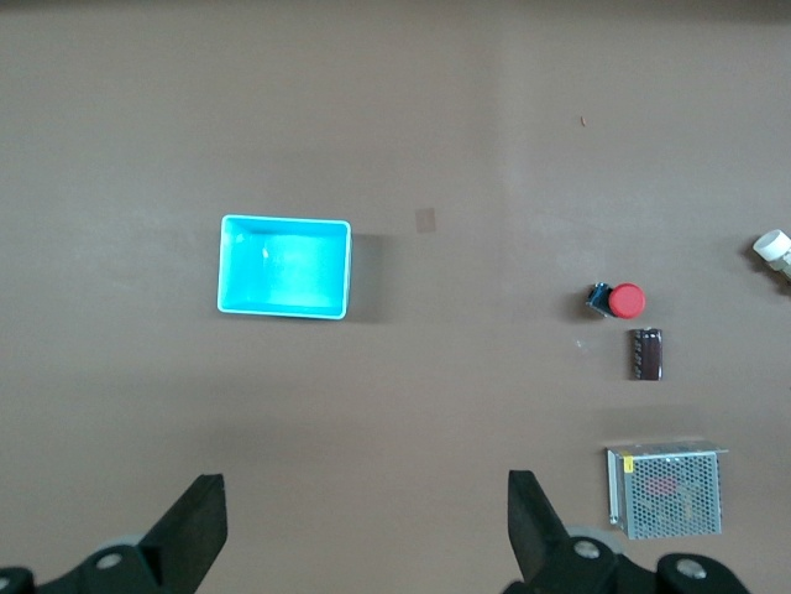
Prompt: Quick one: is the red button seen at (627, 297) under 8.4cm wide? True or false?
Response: true

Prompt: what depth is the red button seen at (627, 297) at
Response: 0.512m

